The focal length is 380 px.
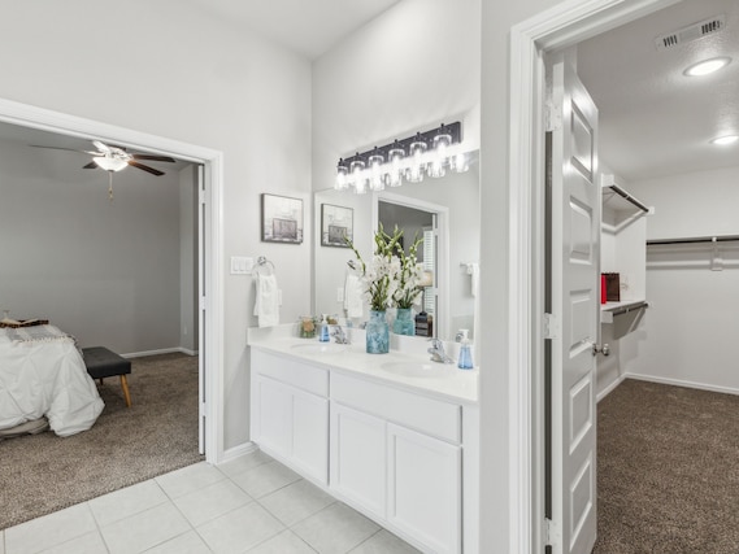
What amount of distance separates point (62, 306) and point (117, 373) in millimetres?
2274

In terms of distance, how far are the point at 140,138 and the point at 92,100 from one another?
27cm

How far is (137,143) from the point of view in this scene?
7.28 feet

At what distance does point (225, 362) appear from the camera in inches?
103

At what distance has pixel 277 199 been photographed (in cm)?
286

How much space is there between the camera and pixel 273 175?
2878 millimetres

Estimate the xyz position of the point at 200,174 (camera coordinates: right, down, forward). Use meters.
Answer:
(-1.18, -0.72, 2.66)

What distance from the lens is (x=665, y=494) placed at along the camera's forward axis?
2303 mm

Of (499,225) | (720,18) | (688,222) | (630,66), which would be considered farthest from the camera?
(688,222)

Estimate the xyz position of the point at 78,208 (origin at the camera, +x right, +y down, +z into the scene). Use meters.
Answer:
(-3.94, -0.93, 5.14)

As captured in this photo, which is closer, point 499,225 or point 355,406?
point 499,225

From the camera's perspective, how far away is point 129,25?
2190 millimetres

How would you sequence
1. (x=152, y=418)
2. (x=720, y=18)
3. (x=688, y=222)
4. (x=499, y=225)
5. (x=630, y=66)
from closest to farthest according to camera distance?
(x=499, y=225) → (x=720, y=18) → (x=630, y=66) → (x=152, y=418) → (x=688, y=222)

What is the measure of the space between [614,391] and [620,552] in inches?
123

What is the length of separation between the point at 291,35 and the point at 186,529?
321cm

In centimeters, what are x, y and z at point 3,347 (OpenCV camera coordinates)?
(-290, 55, 299)

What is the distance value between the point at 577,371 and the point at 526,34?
4.17 ft

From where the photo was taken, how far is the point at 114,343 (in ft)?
17.9

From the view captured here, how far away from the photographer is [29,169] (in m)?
4.78

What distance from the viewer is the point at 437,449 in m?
1.61

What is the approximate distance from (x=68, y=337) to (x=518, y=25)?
13.4 feet

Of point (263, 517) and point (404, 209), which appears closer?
point (263, 517)

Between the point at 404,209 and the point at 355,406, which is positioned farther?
the point at 404,209
